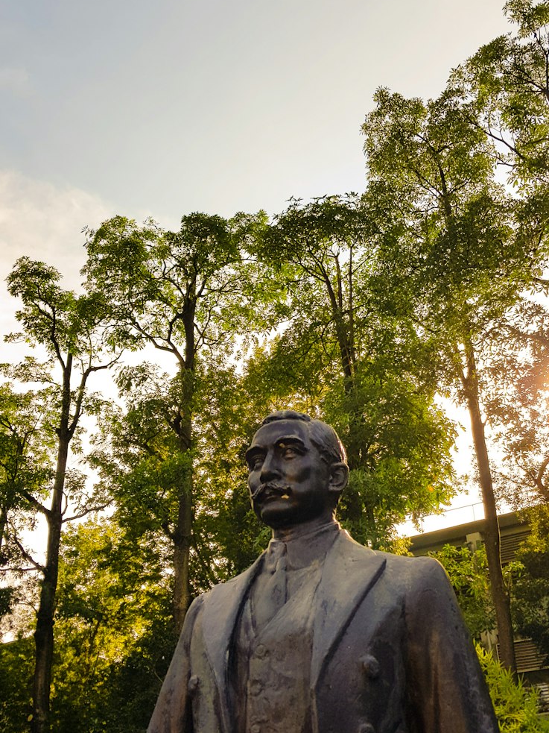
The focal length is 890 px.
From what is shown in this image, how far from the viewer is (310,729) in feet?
6.56

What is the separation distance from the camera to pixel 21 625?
17.8 metres

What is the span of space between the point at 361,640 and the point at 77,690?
23.3 m

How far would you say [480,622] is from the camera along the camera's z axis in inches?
760

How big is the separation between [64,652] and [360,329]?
13.1m

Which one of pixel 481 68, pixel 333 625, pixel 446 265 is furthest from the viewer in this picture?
pixel 481 68

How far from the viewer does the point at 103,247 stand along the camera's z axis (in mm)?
19678

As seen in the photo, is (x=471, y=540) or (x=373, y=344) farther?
(x=471, y=540)

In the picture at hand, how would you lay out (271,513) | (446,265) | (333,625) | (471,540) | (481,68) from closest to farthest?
(333,625) → (271,513) → (446,265) → (481,68) → (471,540)

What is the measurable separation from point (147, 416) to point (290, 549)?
15683 millimetres

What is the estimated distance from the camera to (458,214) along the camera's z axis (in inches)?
731

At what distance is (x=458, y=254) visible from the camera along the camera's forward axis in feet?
53.0

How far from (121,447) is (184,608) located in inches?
181

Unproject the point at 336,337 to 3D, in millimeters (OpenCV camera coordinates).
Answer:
(1260, -585, 18205)

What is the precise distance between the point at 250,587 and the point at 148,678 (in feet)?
57.9

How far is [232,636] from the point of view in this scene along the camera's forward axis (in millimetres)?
2245

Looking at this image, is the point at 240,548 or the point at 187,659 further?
the point at 240,548

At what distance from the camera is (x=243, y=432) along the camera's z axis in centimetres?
1876

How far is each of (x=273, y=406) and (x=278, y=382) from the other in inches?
45.5

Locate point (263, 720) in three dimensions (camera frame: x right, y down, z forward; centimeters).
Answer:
(-3, 84, 208)

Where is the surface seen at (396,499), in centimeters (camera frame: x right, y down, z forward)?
(196, 214, 1415)

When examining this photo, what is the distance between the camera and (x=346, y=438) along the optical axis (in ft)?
48.5
